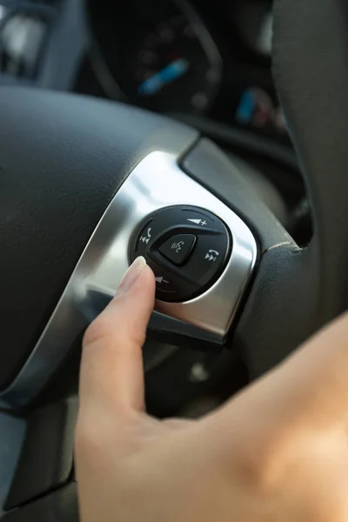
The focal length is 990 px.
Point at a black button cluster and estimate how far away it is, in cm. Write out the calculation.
Location: (183, 250)
Opposite edges: (163, 209), (202, 292)
Size in the image = sqrt((202 - 163)^2 + (292 - 209)^2) = 92 px
True size: about 3.4 cm
Distance = focal length * true size / size in the image = 990 * 3.4 / 92 = 36.6 cm
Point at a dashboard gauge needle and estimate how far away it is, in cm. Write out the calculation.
Location: (163, 77)
Opposite edges: (138, 93), (189, 62)
Size in the image = sqrt((189 - 138)^2 + (93 - 62)^2) = 60 px
True size: about 4.2 cm
Distance = focal length * true size / size in the image = 990 * 4.2 / 60 = 69.3 cm
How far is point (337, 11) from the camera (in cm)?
31.6
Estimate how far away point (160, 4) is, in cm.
68.9
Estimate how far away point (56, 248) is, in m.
0.381
